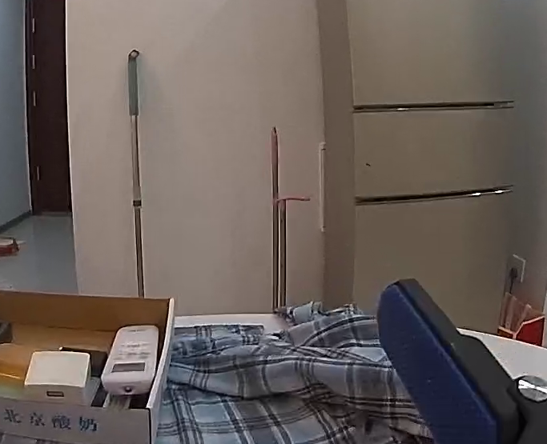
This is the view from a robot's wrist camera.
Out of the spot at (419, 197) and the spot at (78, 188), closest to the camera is the spot at (419, 197).
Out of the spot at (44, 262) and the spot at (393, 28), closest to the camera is the spot at (393, 28).
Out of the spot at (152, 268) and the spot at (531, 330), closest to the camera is the spot at (531, 330).
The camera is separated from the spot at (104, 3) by 1.59m.
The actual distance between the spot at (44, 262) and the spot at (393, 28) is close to 2.60m.
